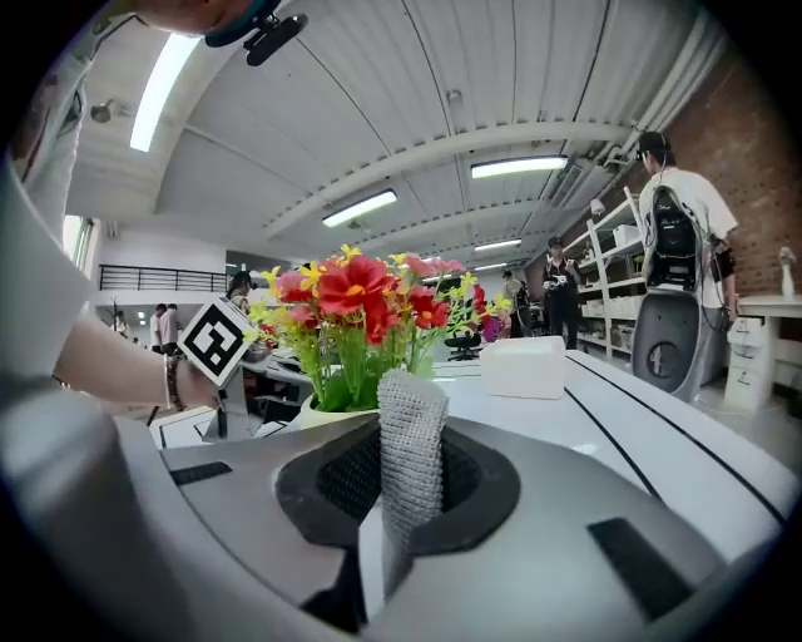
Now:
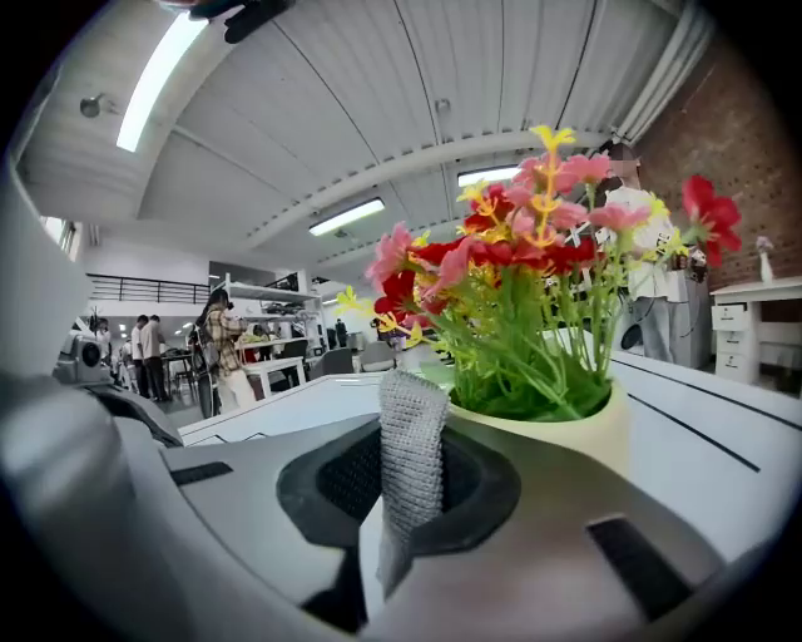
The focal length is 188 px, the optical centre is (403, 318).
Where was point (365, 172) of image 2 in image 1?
[377, 164]
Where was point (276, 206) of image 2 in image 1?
[290, 198]
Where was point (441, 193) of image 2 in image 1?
[455, 185]
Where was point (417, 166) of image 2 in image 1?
[430, 157]
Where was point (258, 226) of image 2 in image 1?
[273, 217]
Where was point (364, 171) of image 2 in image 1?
[376, 162]
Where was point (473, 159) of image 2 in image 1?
[487, 151]
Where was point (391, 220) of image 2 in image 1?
[404, 211]
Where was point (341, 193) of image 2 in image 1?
[354, 185]
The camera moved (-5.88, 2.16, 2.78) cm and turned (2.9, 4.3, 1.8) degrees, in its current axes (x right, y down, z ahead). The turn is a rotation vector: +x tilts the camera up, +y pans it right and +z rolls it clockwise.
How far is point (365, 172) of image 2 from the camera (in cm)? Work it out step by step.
Match in image 1: (377, 164)
Lens distortion: too large to triangulate
Estimated depth ≈ 203.2 cm
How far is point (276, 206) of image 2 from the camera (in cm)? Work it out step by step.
Match in image 1: (290, 198)
Lens distortion: too large to triangulate
Estimated depth ≈ 226.1 cm
